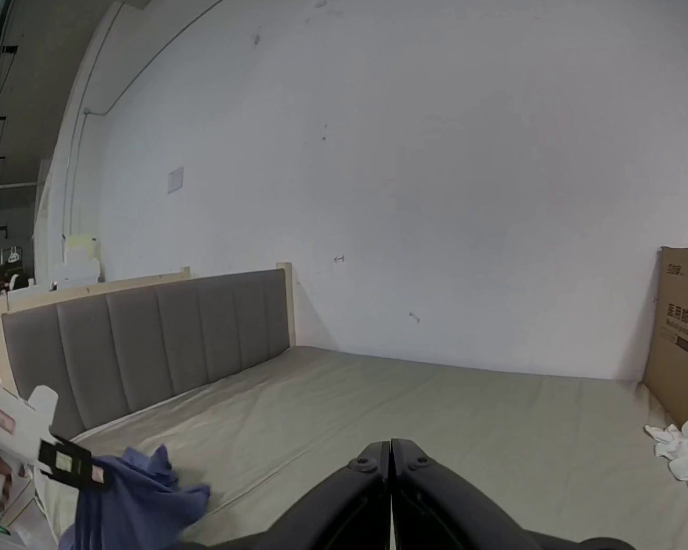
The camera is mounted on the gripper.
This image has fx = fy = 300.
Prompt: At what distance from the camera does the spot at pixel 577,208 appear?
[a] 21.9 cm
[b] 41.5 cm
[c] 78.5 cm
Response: [c] 78.5 cm

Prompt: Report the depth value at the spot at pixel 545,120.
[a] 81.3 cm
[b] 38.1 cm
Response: [a] 81.3 cm

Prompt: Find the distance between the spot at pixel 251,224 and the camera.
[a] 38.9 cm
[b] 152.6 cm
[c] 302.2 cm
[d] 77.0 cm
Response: [b] 152.6 cm

